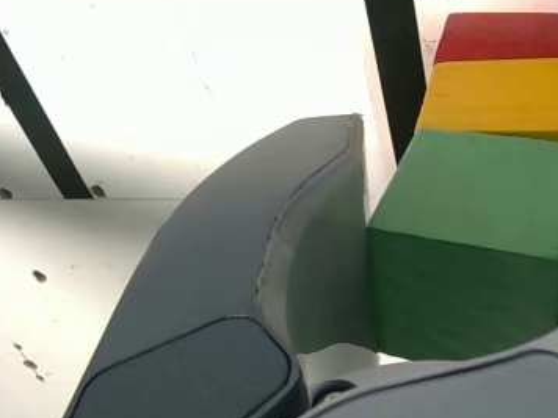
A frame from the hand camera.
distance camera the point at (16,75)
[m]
0.302 m
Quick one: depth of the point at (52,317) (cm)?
43.6 cm
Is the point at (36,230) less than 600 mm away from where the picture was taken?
yes
